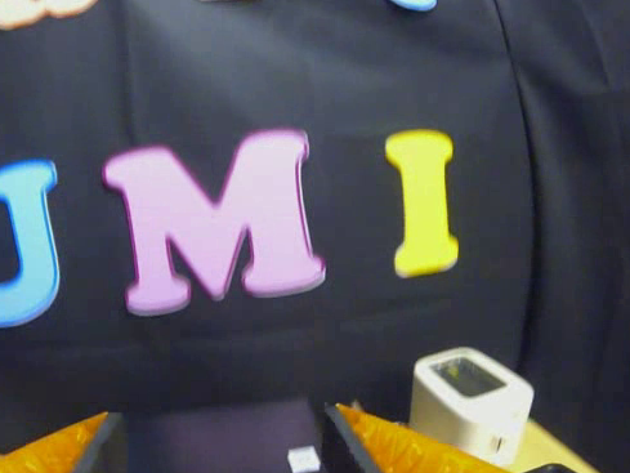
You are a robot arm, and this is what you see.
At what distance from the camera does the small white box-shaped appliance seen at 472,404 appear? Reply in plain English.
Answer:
Judging by eye, the small white box-shaped appliance seen at 472,404 is 0.520 meters from the camera.
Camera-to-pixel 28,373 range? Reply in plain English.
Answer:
The camera is separated from pixel 28,373 by 0.633 meters.
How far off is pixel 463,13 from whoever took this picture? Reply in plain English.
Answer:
The distance between the lens and pixel 463,13 is 0.851 meters.
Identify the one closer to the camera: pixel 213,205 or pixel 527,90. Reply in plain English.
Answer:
Between pixel 213,205 and pixel 527,90, the one closer to the camera is pixel 213,205.
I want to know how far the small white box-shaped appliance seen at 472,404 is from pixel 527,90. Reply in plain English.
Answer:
The distance of the small white box-shaped appliance seen at 472,404 from pixel 527,90 is about 0.831 meters.
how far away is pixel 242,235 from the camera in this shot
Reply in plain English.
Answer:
Relative to the camera, pixel 242,235 sits at a depth of 0.736 meters.
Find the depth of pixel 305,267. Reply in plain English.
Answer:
The distance between the lens and pixel 305,267 is 0.781 meters.
